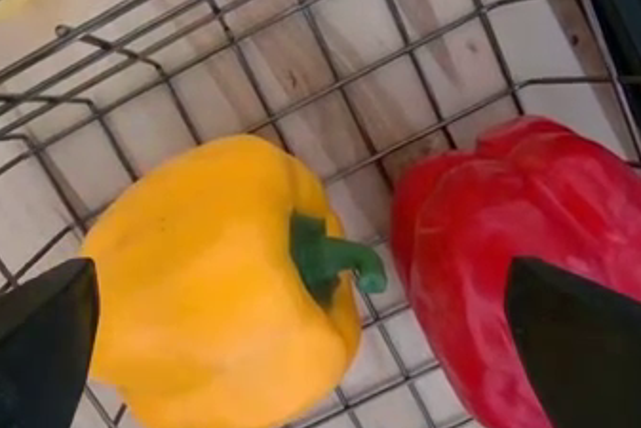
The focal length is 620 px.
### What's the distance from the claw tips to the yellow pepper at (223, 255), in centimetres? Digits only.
3.3

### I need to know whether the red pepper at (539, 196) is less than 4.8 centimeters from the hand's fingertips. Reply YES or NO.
NO

